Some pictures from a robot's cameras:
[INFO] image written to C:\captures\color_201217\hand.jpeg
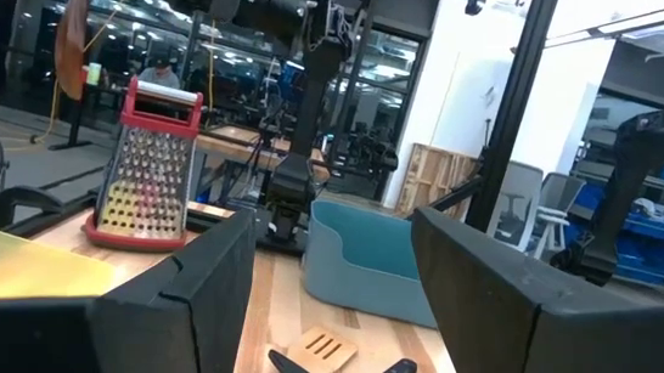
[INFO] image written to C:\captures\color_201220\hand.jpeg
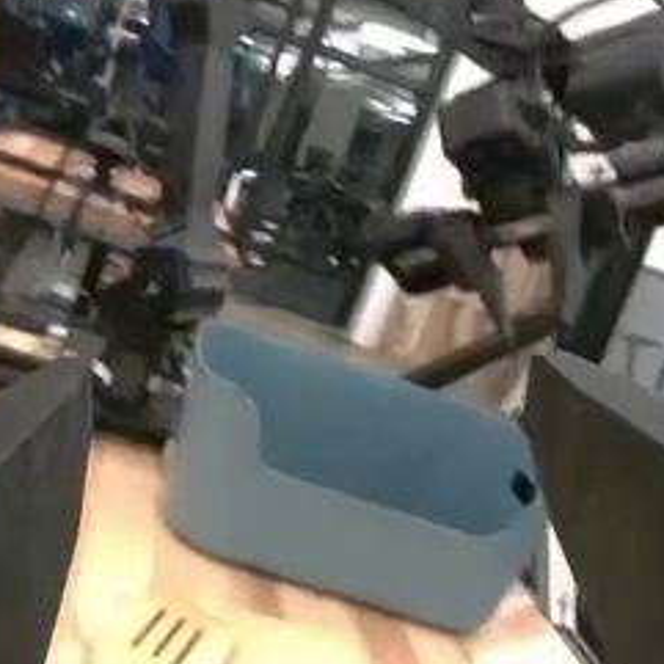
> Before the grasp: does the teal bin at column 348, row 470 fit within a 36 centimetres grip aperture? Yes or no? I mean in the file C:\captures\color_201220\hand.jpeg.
yes
